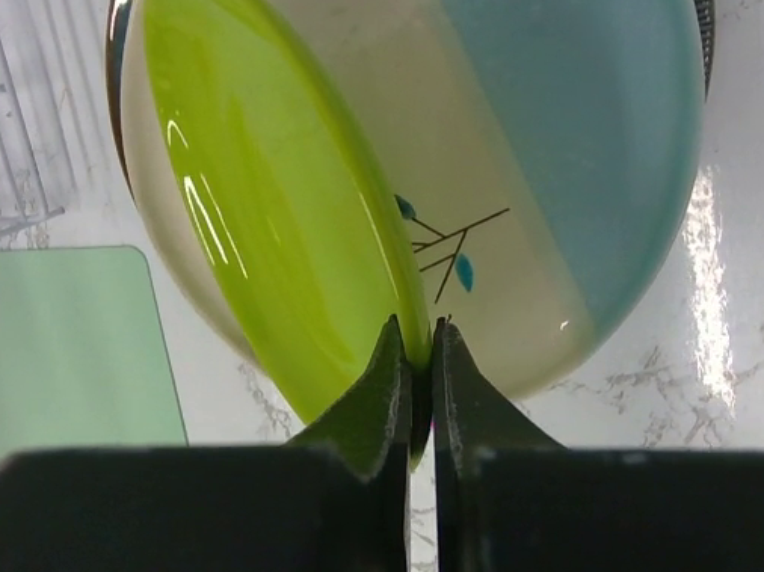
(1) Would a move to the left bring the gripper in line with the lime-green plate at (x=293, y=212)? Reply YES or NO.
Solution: YES
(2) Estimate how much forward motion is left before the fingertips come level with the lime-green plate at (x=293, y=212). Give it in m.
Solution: 0.05 m
